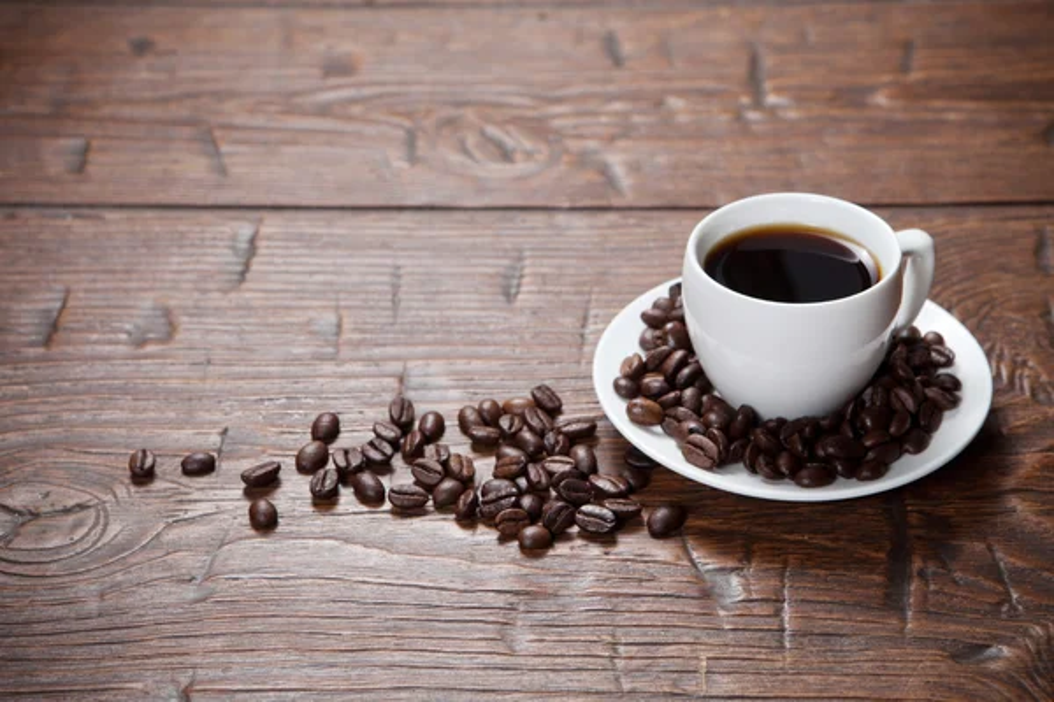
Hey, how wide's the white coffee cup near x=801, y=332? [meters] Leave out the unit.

0.081

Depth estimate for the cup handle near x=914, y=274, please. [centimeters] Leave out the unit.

70.3

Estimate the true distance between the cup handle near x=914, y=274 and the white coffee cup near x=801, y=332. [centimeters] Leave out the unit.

6.5

